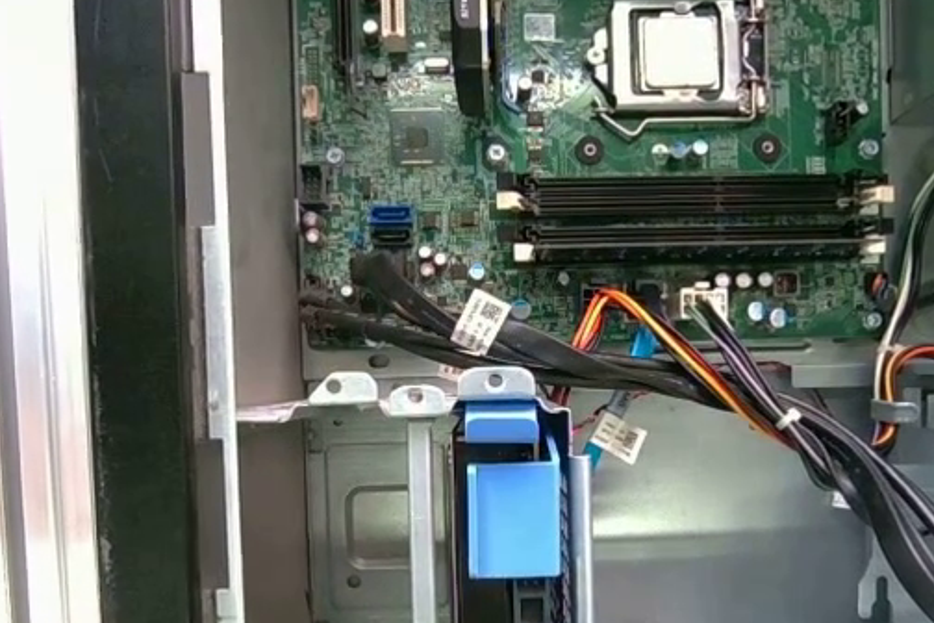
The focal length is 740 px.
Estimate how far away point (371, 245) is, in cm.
30.2
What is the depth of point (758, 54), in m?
0.31
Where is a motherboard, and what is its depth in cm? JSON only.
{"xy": [545, 123], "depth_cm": 30.5}
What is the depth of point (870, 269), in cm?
31.3
